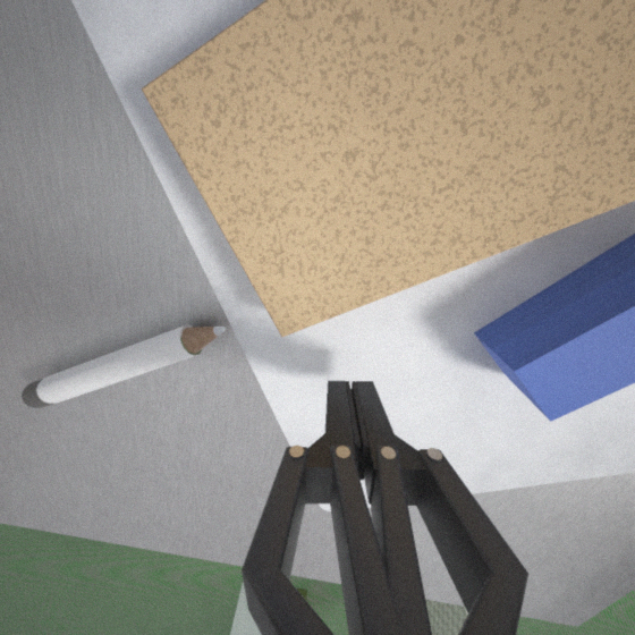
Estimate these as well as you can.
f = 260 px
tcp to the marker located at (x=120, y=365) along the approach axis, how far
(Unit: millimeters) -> 10 mm
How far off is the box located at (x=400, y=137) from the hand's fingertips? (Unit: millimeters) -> 105 mm
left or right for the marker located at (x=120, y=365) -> left
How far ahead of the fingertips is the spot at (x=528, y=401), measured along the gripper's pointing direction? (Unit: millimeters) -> 15 mm
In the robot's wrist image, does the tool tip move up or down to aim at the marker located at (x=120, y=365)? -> up
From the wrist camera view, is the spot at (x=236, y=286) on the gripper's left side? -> yes
